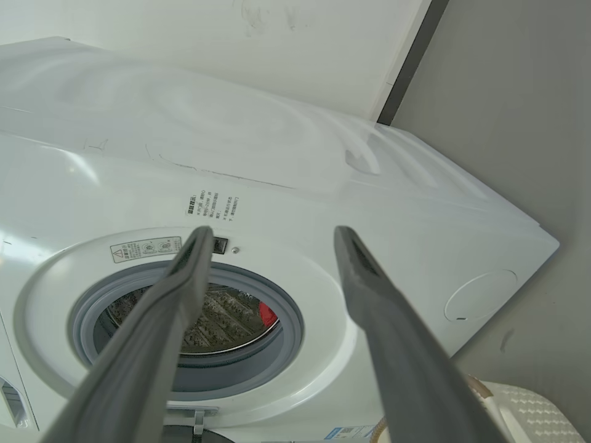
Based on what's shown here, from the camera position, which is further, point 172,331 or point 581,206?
point 581,206

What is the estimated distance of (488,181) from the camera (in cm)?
60.1

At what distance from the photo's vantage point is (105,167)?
0.262 metres

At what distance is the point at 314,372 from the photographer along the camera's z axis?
556 millimetres

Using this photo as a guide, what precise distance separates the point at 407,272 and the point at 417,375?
0.367m

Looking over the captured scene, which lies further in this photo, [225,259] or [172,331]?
[225,259]

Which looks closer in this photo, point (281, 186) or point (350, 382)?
point (281, 186)

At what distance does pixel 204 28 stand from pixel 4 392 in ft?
2.782

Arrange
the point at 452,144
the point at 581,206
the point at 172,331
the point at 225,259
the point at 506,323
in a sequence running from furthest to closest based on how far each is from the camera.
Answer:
the point at 452,144 > the point at 506,323 > the point at 581,206 > the point at 225,259 > the point at 172,331

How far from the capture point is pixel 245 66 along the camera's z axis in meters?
0.786

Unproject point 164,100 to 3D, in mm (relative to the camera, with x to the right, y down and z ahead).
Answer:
(-191, -177, 427)

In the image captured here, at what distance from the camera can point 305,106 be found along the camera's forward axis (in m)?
0.731

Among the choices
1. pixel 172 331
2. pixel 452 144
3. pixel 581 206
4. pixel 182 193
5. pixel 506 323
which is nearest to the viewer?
pixel 172 331

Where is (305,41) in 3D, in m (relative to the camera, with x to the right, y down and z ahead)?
(0.024, -0.463, 0.776)

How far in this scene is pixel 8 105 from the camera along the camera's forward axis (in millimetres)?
265

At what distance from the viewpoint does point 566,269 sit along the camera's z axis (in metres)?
0.452

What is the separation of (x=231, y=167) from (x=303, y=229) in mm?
103

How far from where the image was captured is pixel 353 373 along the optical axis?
54.1 centimetres

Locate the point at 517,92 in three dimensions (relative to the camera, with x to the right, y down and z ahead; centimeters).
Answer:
(39.9, -23.3, 56.7)

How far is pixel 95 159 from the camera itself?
0.256 metres

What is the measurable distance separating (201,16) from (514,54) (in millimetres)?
672

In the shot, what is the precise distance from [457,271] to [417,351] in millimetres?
408

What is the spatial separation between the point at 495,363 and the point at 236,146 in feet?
1.763
